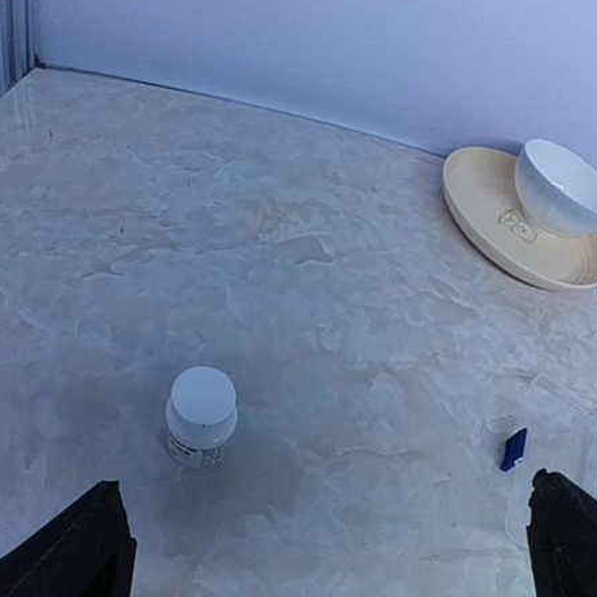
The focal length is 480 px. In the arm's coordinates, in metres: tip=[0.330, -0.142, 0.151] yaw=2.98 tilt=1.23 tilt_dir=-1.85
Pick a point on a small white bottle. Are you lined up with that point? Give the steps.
Small white bottle: at (203, 401)
Going straight down, the gripper lands at: (238, 577)
Offset right in the image ~ -0.028 m
Offset up in the image ~ 0.065 m
Image right, in the arm's axes = (cos(yaw), sin(yaw)) = (cos(2.98), sin(2.98)) = (-0.987, 0.161)
Image up, in the arm's axes = (-sin(yaw), cos(yaw)) = (-0.161, -0.987)
Move = offset right * image right + offset up * image up = -0.028 * (-0.987, 0.161) + 0.065 * (-0.161, -0.987) = (0.017, -0.069) m
Target = tip + move = (0.330, -0.142) + (0.017, -0.069) = (0.347, -0.211) m
Distance to move = sqrt(0.017**2 + (-0.069)**2) = 0.071 m
Lined up (within 0.02 m)? 0.071 >= 0.02, so no
